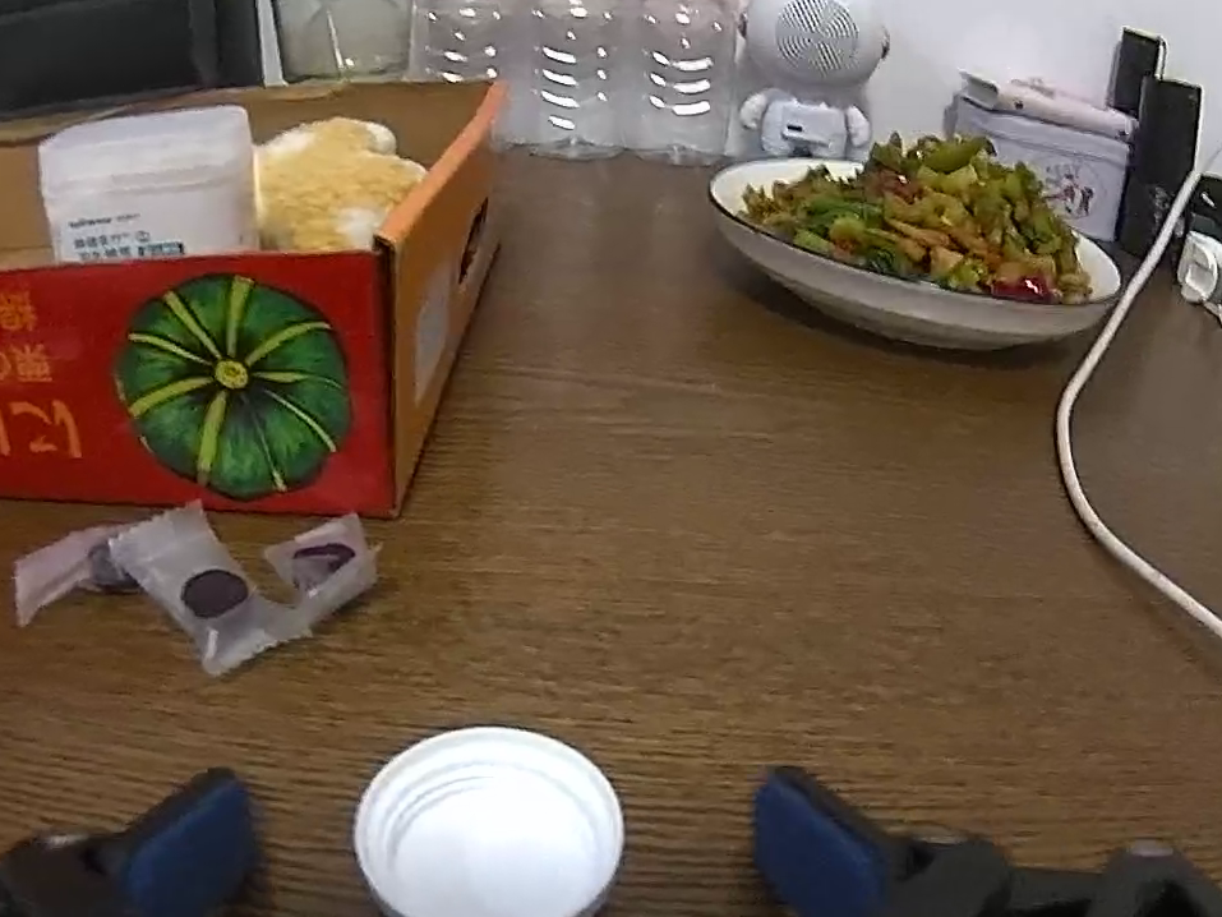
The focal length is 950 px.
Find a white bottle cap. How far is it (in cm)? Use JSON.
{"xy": [484, 835], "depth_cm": 13.6}
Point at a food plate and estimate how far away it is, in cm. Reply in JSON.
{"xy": [909, 310], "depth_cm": 29.5}
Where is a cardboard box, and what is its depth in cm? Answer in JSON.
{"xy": [8, 369], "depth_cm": 21.4}
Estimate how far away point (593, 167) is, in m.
0.51
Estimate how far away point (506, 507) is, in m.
0.24
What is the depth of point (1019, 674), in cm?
19.3
